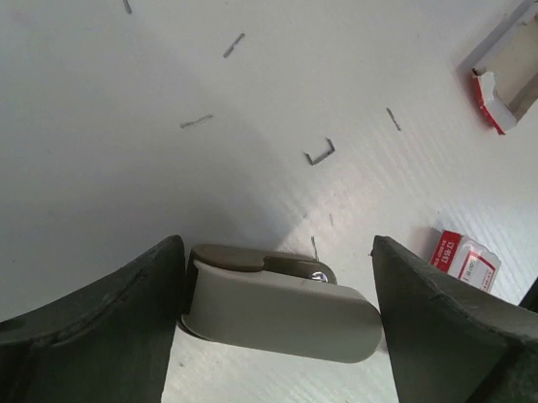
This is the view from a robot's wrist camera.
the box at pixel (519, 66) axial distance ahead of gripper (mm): 120
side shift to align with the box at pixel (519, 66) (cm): right: 13.2
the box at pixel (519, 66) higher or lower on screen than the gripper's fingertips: higher
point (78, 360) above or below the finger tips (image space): below
